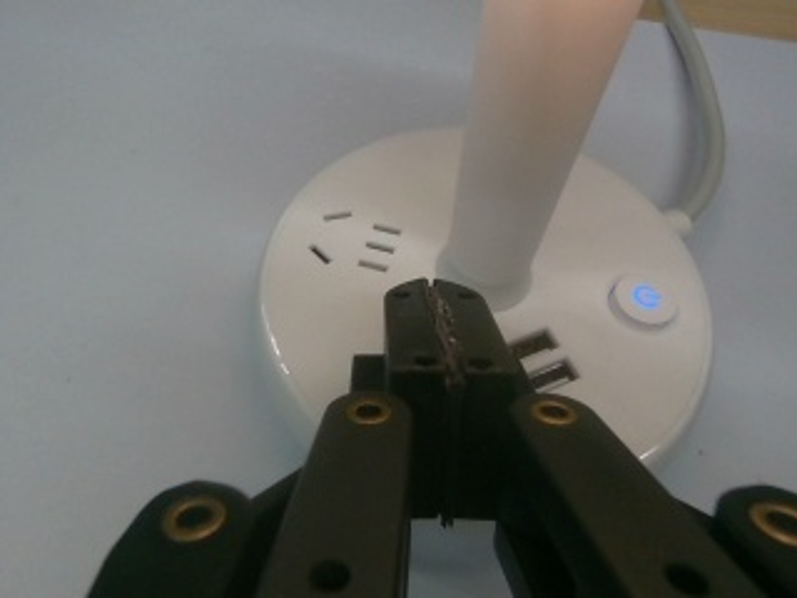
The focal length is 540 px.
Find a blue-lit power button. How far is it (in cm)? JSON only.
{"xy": [641, 297], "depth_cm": 13.6}
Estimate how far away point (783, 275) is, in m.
0.180
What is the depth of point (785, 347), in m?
0.165
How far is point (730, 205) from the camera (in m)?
0.195
